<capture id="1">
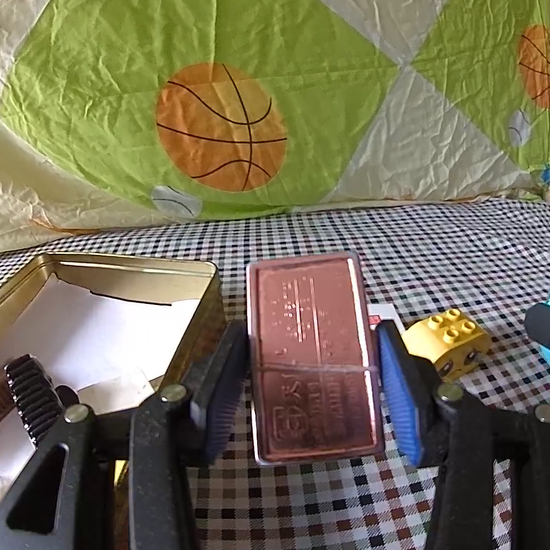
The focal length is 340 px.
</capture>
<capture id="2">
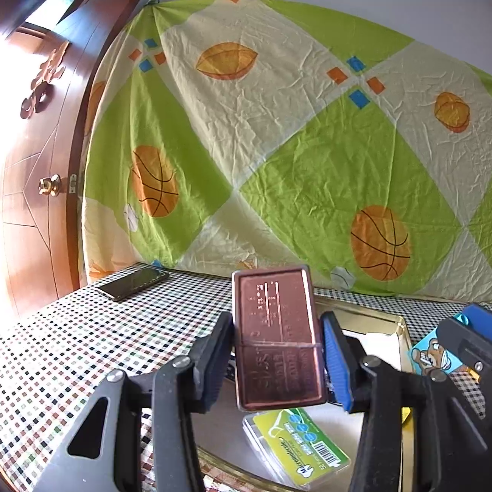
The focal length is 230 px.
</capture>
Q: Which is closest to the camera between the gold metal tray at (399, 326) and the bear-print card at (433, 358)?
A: Should be the bear-print card.
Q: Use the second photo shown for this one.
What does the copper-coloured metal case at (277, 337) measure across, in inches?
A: 1.6 inches or so.
